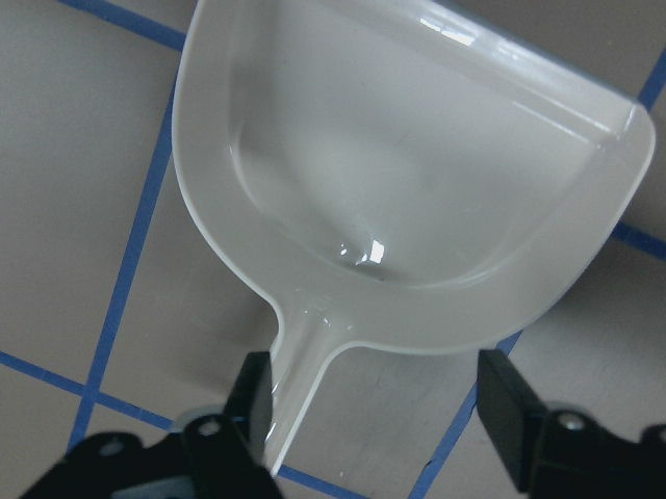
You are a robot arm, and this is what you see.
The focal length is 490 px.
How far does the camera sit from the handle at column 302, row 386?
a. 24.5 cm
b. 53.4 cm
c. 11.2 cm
a
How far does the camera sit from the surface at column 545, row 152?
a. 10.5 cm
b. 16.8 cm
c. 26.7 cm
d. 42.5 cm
c
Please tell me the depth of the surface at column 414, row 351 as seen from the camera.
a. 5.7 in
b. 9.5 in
b
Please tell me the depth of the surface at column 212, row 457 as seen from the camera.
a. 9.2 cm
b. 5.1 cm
a
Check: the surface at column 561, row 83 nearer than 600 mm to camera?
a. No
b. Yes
b
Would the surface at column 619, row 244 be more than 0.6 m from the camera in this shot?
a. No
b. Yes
a
